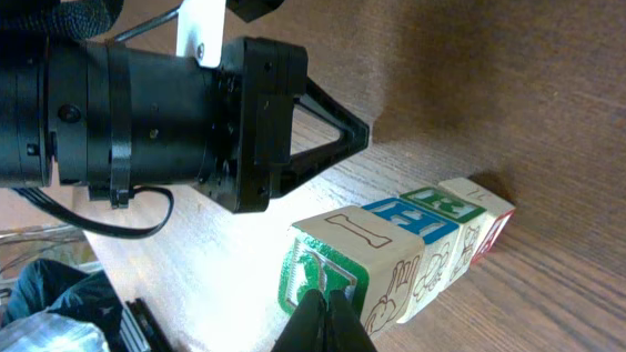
Prompt: Which is nearest the camera out of the surface at x=383, y=239 and the surface at x=149, y=11? Reply in plain English.
Response: Looks like the surface at x=383, y=239.

Prompt: Is the surface at x=132, y=53 nearer the camera than the surface at x=335, y=254, or is it the reverse? Reply in plain English.
Response: It looks like the surface at x=335, y=254 is nearer.

Prompt: Work out which of the surface at x=464, y=62 and the surface at x=150, y=272 is closer to the camera. Reply in plain English.
Response: The surface at x=464, y=62 is in front.

Prompt: In this picture, how far from the camera is the surface at x=592, y=88 in inches? Reply in plain English.
Response: It's roughly 6in from the lens.

Prompt: How far from the surface at x=464, y=62 is the surface at x=132, y=53 in inches? Reply in plain English.
Response: Somewhere around 6in.

